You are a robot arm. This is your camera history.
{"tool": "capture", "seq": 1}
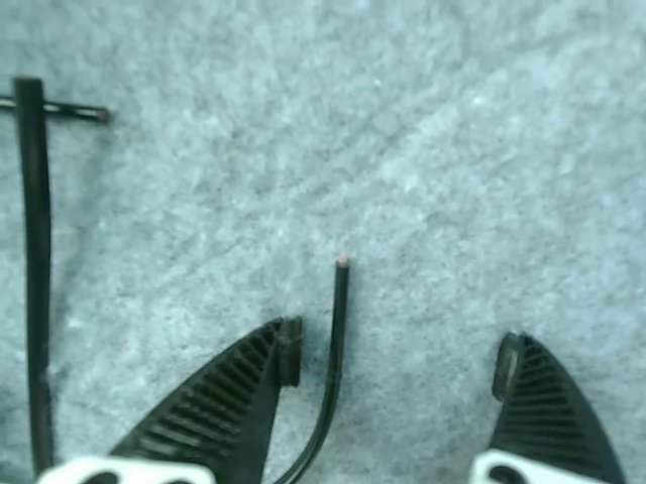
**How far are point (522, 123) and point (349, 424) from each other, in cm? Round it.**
Measured point to point, point (522, 123) and point (349, 424) are 9 cm apart.

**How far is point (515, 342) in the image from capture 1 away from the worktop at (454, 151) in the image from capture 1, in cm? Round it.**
The real-world distance between point (515, 342) in the image from capture 1 and the worktop at (454, 151) in the image from capture 1 is approximately 5 cm.

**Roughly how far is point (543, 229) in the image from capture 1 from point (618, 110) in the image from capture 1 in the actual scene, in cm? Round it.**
Measured in 3D, the distance from point (543, 229) in the image from capture 1 to point (618, 110) in the image from capture 1 is 3 cm.

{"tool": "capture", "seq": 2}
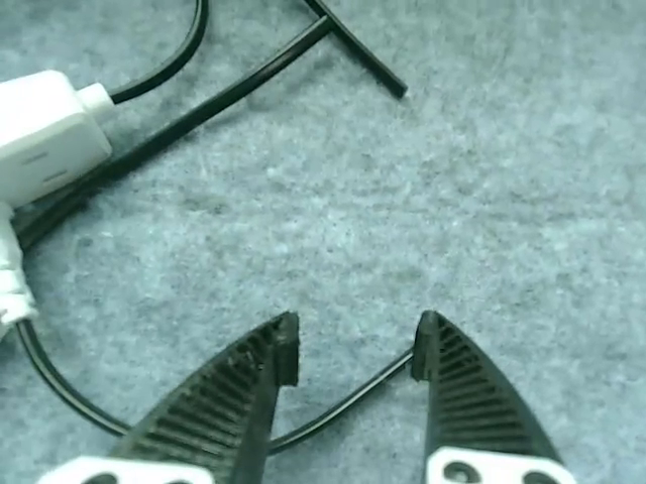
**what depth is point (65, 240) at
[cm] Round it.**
The distance from the camera to point (65, 240) comes out to 14 cm.

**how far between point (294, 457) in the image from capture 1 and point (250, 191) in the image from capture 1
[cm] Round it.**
Point (294, 457) in the image from capture 1 and point (250, 191) in the image from capture 1 sit about 8 cm from each other.

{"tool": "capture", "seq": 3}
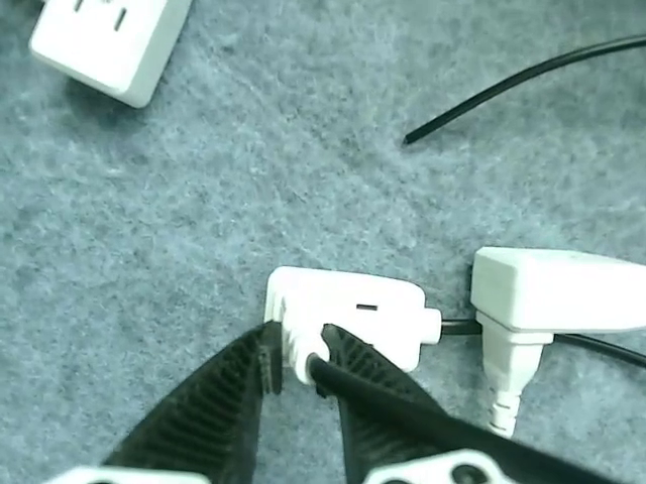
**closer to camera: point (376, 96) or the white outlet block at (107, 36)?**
Out of point (376, 96) and the white outlet block at (107, 36), closest to the camera is the white outlet block at (107, 36).

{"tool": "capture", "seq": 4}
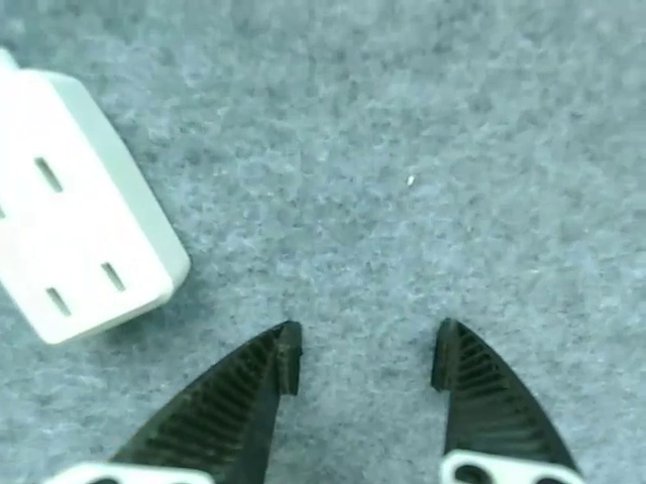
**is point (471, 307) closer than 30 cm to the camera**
yes

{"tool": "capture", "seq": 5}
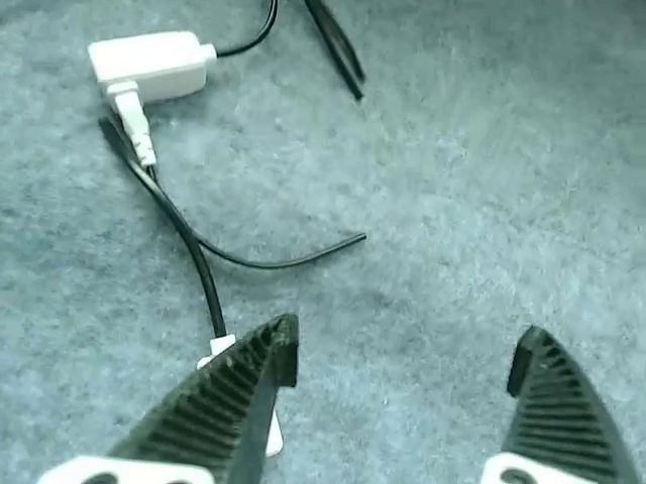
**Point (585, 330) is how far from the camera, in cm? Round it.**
Point (585, 330) sits 27 cm from the camera.

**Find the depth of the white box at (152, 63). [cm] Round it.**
In camera coordinates, the white box at (152, 63) has a depth of 21 cm.

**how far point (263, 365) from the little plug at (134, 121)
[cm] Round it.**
The vector from point (263, 365) to the little plug at (134, 121) has a length of 15 cm.

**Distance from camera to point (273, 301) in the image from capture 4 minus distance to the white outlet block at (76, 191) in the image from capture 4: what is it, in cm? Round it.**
The depth offset of point (273, 301) in the image from capture 4 relative to the white outlet block at (76, 191) in the image from capture 4 is 3 cm.

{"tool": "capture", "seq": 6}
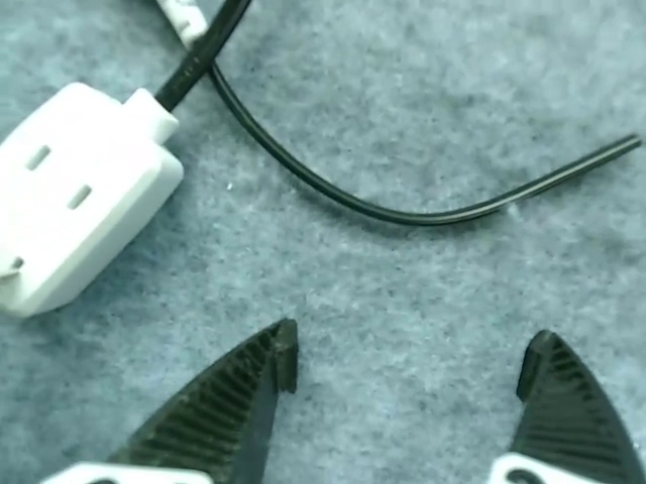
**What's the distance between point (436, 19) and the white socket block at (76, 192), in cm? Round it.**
The white socket block at (76, 192) lies at a distance from point (436, 19) of about 10 cm.

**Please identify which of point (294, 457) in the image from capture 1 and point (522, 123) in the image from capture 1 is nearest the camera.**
Between point (294, 457) in the image from capture 1 and point (522, 123) in the image from capture 1, the lens is nearest to point (522, 123) in the image from capture 1.

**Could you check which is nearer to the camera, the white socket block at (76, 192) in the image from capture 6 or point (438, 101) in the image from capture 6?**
Measured from the camera, the closer of the white socket block at (76, 192) in the image from capture 6 and point (438, 101) in the image from capture 6 is the white socket block at (76, 192) in the image from capture 6.

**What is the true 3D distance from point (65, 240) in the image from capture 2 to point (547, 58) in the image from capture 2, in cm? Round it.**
Point (65, 240) in the image from capture 2 and point (547, 58) in the image from capture 2 are 17 cm apart.

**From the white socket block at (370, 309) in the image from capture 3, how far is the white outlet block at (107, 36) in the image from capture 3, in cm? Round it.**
The actual distance between the white socket block at (370, 309) in the image from capture 3 and the white outlet block at (107, 36) in the image from capture 3 is close to 11 cm.

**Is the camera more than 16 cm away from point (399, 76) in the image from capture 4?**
no

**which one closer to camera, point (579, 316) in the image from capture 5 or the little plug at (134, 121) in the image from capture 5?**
Comparing point (579, 316) in the image from capture 5 and the little plug at (134, 121) in the image from capture 5, the smaller distance from the camera belongs to the little plug at (134, 121) in the image from capture 5.

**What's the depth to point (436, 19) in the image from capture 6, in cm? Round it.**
The distance between the lens and point (436, 19) in the image from capture 6 is 12 cm.

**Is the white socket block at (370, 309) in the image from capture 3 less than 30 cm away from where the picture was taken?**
yes

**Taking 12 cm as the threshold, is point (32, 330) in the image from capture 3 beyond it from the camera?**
yes

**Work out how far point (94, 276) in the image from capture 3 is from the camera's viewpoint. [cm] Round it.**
The range from the camera to point (94, 276) in the image from capture 3 is 15 cm.

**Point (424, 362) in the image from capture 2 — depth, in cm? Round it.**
Seen from the camera, point (424, 362) in the image from capture 2 lies at a depth of 11 cm.

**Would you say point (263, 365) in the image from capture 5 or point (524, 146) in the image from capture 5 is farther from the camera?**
Of the two, point (263, 365) in the image from capture 5 and point (524, 146) in the image from capture 5, the farther is point (524, 146) in the image from capture 5.

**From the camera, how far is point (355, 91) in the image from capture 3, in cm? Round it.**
The range from the camera to point (355, 91) in the image from capture 3 is 15 cm.

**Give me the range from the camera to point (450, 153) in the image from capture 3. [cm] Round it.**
Point (450, 153) in the image from capture 3 lies at roughly 15 cm from the camera.

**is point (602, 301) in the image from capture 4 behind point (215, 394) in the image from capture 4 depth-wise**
yes

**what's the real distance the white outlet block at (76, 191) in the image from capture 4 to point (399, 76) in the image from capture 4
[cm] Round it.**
Point (399, 76) in the image from capture 4 lies at a distance from the white outlet block at (76, 191) in the image from capture 4 of about 7 cm.

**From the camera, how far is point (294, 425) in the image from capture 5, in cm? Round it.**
Point (294, 425) in the image from capture 5 appears at a camera distance of 22 cm.

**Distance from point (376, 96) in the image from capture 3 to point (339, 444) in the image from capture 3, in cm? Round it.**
As the crow flies, point (339, 444) in the image from capture 3 to point (376, 96) in the image from capture 3 is 12 cm.

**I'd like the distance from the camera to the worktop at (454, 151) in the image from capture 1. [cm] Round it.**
The worktop at (454, 151) in the image from capture 1 has a depth from the camera of 10 cm.

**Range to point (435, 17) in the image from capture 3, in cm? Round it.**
The distance from the camera to point (435, 17) in the image from capture 3 comes out to 15 cm.

